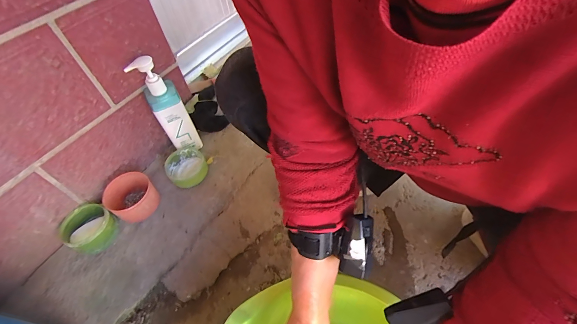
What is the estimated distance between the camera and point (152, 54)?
64.9cm

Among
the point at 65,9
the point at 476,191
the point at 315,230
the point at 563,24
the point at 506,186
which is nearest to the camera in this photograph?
the point at 563,24

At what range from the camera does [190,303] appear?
1.859 ft

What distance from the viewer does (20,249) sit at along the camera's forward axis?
1.865 ft

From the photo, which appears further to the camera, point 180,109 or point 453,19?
point 180,109

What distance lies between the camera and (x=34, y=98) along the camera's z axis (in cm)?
49.7

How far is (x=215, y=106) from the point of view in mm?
839

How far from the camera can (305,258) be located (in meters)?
0.347

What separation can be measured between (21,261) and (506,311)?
0.837 meters

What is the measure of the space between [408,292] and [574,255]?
0.399m

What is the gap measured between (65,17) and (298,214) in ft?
1.847

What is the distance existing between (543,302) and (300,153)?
0.243m

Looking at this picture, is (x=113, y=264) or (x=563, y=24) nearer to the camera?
(x=563, y=24)

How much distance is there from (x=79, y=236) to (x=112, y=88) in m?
0.339

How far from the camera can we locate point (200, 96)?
0.804 m

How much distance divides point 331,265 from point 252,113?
0.220m

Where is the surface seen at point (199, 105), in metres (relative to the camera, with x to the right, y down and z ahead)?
(-0.261, -0.165, 0.794)

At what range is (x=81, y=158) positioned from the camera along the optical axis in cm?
60.4

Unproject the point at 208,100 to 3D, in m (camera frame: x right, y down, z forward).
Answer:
(-0.242, -0.184, 0.815)

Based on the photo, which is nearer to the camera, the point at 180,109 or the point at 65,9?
the point at 65,9

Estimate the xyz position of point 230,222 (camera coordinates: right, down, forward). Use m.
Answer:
(-0.138, 0.143, 0.652)

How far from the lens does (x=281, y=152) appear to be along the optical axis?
32.7 cm

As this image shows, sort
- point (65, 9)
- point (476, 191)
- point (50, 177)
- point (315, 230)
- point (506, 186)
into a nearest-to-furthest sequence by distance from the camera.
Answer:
point (506, 186)
point (476, 191)
point (315, 230)
point (65, 9)
point (50, 177)
